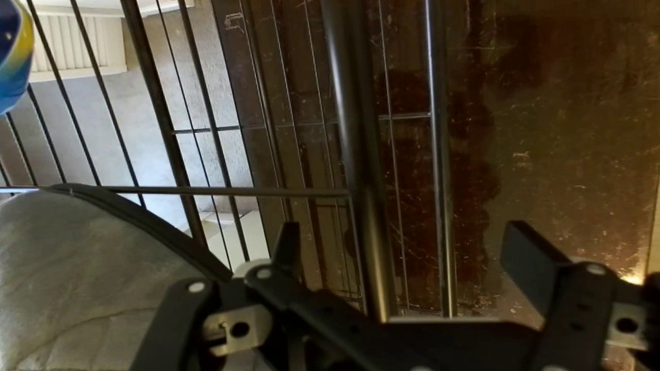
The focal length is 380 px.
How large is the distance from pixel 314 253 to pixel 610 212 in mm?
383

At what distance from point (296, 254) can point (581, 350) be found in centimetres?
8.5

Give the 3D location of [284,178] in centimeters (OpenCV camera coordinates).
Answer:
(-7.2, -1.5, 55.8)

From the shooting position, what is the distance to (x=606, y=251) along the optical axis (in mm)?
413

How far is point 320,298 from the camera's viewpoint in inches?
3.72

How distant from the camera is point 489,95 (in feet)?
1.340

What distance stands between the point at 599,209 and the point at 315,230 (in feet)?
1.175

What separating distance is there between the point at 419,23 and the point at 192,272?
36.4 centimetres

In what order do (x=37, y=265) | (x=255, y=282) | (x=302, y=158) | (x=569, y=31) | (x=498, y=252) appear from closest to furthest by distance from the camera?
1. (x=255, y=282)
2. (x=37, y=265)
3. (x=569, y=31)
4. (x=498, y=252)
5. (x=302, y=158)

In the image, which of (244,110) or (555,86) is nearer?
(555,86)

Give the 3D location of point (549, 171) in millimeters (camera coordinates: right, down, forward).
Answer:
(234, -18, 410)

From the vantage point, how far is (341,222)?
55.2 cm

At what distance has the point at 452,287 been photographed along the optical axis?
1.114 feet

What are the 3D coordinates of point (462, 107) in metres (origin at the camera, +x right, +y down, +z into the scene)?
(0.145, -0.090, 0.425)

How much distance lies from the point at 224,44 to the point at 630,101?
1.559ft

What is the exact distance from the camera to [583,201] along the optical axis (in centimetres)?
40.6

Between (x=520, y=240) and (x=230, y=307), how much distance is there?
4.30 inches

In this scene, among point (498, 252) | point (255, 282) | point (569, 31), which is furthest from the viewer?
point (498, 252)

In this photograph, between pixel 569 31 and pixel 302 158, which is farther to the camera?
pixel 302 158

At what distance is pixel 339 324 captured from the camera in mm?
85

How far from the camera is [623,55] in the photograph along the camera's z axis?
350mm

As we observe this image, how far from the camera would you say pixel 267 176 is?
1.867 feet
